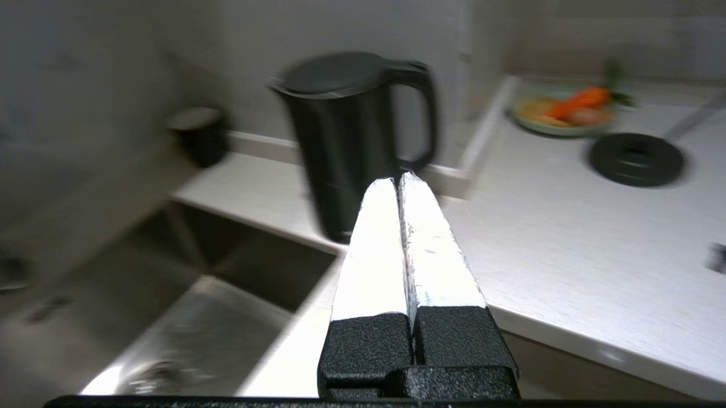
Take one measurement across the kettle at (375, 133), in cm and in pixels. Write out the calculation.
Physical size ~ 17.7 cm
Opposite edges: (303, 159), (436, 111)
Apparent size = sqrt((436 - 303)**2 + (159 - 111)**2) = 141 px
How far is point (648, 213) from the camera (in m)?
0.513
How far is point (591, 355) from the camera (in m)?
0.403
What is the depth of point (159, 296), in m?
0.731
